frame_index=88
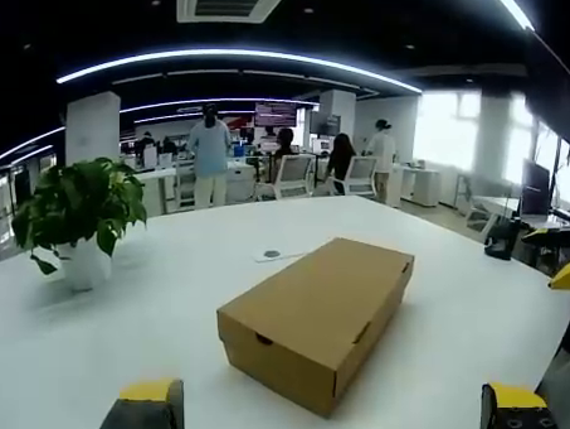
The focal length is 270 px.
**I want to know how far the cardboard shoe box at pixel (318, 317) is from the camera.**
26.8 cm

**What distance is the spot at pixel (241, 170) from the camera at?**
315.1 cm

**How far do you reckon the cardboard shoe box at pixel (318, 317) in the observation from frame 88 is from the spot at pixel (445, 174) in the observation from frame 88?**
482.3 cm

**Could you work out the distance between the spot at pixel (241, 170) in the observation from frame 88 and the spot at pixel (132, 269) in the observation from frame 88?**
264.4 cm

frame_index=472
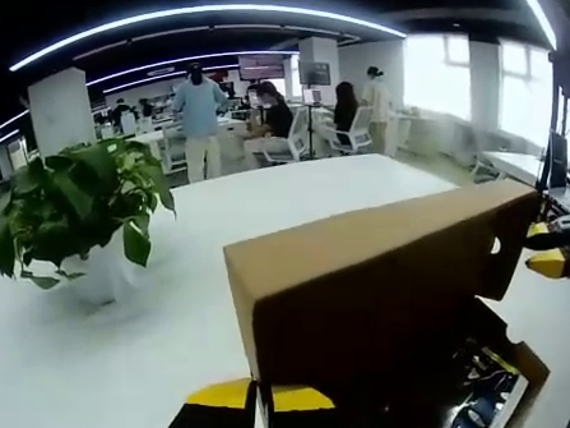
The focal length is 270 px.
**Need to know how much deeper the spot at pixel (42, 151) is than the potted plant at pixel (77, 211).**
315.6 cm

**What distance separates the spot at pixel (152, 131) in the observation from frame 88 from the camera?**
589.8 cm

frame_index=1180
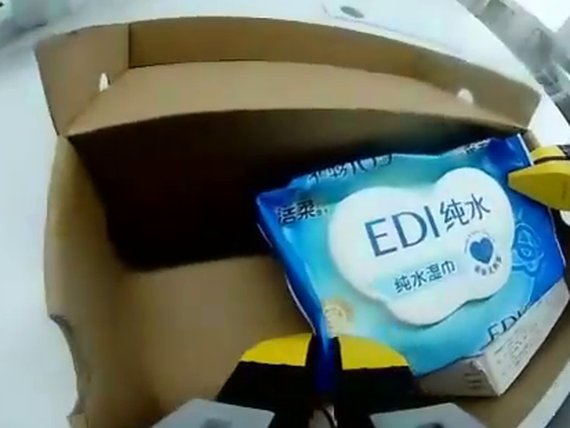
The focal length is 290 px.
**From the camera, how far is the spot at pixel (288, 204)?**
12.9 cm

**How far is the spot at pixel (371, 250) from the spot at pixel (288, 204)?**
4.2 cm

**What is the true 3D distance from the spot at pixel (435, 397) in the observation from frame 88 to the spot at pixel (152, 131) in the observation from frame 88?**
710.4 cm

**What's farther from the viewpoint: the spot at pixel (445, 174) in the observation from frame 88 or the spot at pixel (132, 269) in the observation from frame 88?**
the spot at pixel (445, 174) in the observation from frame 88

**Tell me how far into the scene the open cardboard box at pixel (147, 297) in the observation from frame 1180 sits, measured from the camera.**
14.5 cm

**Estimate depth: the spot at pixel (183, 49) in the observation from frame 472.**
494.3 cm

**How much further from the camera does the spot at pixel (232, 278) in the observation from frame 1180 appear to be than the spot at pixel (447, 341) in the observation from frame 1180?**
4.9 cm

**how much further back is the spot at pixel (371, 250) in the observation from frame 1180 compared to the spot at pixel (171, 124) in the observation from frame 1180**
2.7 cm

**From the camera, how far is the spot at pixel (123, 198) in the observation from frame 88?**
52.2 cm

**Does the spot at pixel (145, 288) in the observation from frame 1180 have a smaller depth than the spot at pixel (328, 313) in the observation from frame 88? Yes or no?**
yes

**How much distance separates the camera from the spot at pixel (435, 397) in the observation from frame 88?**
22.5 cm

